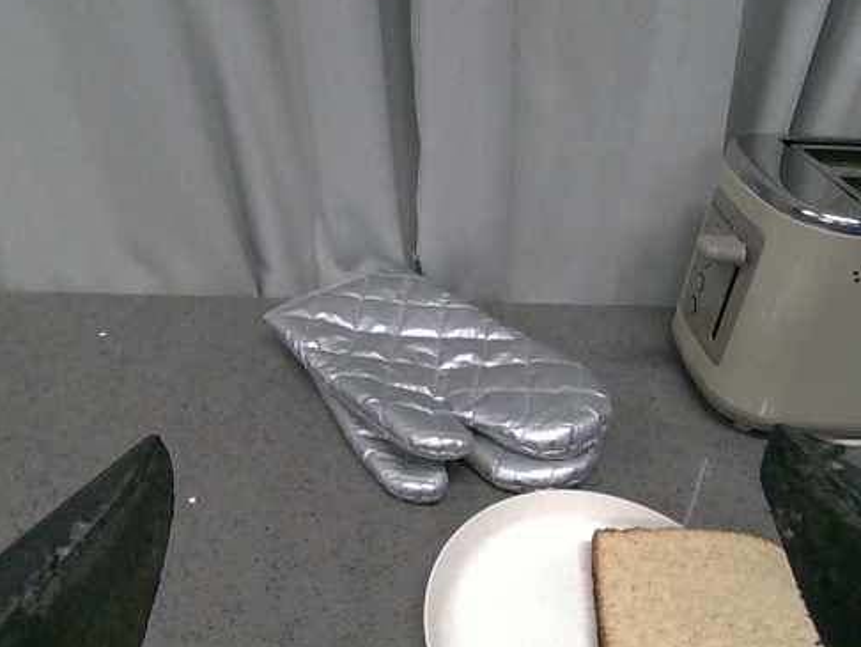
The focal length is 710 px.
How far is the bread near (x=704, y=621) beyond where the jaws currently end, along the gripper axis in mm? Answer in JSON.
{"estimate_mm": 169}
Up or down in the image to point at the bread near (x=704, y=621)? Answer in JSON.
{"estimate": "down"}
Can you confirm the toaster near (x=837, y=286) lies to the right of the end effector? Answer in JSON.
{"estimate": true}
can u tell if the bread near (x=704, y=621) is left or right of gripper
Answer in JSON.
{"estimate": "right"}
